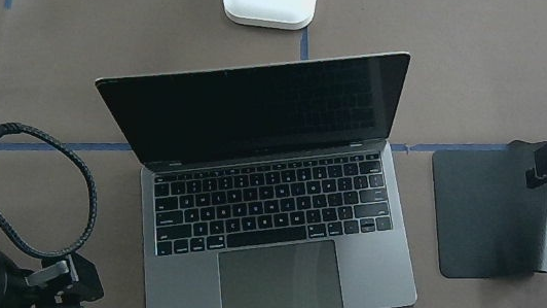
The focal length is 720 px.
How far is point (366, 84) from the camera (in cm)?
89.9
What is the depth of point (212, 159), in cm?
88.7
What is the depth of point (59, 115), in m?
0.910
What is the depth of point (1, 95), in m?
0.925
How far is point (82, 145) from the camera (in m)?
0.899
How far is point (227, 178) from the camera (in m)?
0.867
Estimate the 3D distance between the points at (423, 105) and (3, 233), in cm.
53.9
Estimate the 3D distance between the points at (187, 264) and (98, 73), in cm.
28.1
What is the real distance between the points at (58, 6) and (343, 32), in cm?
38.7
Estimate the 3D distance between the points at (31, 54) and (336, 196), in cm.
44.7
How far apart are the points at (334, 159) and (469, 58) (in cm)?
23.2
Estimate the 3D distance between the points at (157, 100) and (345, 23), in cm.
27.4
